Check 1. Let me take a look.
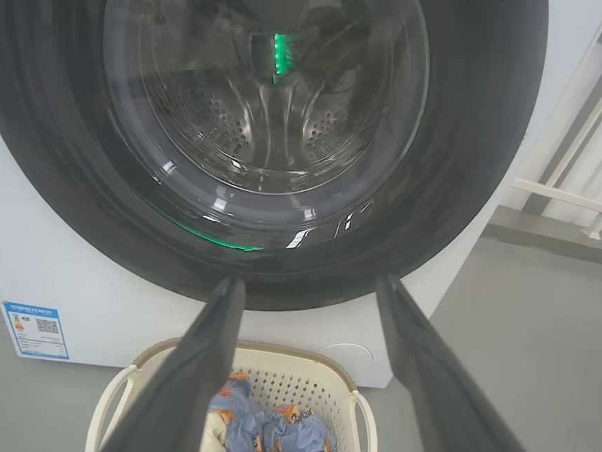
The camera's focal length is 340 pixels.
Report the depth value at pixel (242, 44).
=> 14 inches
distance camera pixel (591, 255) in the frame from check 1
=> 56 inches
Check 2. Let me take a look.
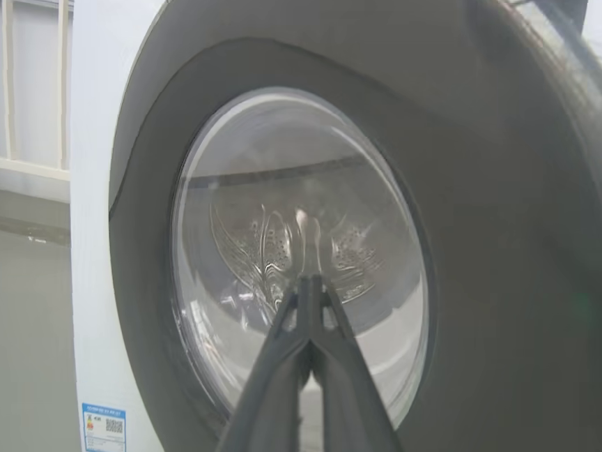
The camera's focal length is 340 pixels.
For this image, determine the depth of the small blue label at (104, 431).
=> 21 inches
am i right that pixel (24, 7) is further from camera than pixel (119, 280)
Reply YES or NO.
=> YES
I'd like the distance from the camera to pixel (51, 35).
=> 47 inches
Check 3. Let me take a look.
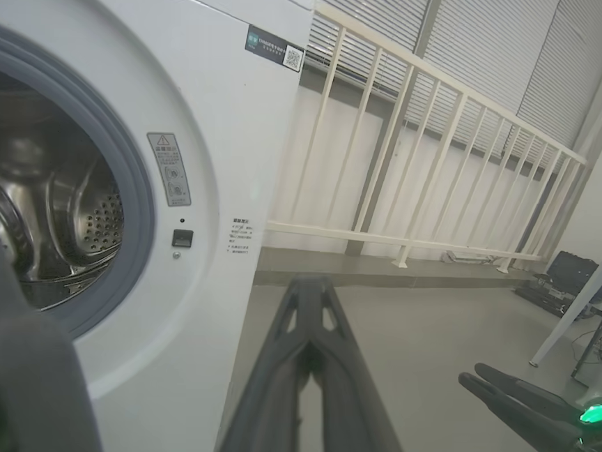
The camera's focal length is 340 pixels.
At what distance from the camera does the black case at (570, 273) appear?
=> 84 inches
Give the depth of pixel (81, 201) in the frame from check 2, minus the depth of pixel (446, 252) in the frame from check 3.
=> -65 inches
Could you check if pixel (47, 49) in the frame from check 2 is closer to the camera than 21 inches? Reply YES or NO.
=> NO
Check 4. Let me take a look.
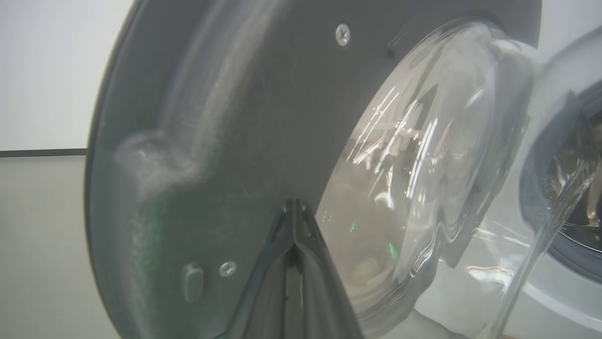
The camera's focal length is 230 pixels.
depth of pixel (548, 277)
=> 15 inches
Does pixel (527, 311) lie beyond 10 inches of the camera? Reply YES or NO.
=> YES
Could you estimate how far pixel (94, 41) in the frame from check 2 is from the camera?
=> 15 inches
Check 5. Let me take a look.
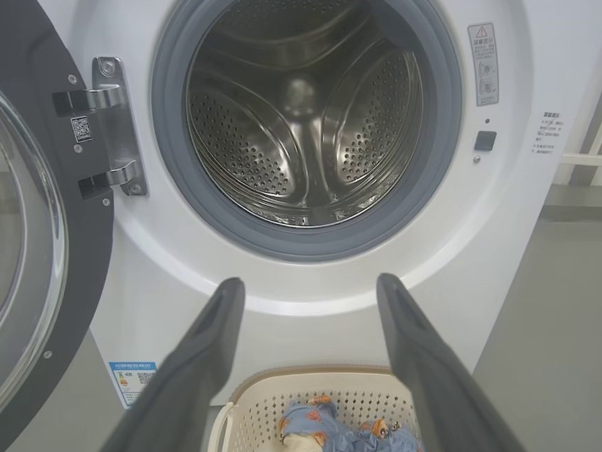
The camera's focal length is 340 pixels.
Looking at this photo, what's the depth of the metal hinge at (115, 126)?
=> 14 inches
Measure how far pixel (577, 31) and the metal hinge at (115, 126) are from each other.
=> 19 inches
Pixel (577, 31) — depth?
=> 13 inches
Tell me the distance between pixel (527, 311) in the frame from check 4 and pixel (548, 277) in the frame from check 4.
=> 4 inches
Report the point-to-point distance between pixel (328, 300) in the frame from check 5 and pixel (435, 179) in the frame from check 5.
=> 9 inches
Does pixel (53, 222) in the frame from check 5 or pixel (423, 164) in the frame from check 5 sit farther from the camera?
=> pixel (423, 164) in the frame from check 5
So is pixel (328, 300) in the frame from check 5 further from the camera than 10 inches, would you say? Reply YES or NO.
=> YES
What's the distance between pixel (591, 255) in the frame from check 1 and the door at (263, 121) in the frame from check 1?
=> 67 inches
